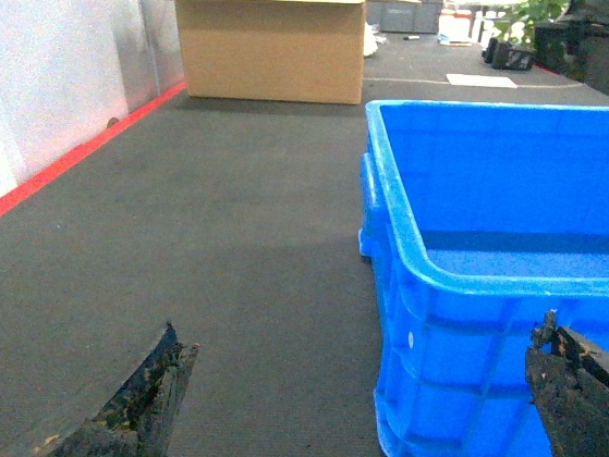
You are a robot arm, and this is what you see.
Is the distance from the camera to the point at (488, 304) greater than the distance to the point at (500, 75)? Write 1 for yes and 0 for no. 0
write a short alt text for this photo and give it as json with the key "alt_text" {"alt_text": "a blue plastic bin on a dark grey surface, with a cardboard box behind it and black gripper fingers at the bottom"}
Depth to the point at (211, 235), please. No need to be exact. roughly 0.57 m
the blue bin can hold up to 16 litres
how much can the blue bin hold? 16 litres
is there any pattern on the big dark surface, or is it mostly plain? it's mostly plain dark grey with no bold pattern.
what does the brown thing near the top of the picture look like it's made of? it looks like it's made of cardboard.
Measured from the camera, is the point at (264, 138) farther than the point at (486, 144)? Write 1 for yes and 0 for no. 1
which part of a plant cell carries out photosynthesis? the chloroplast
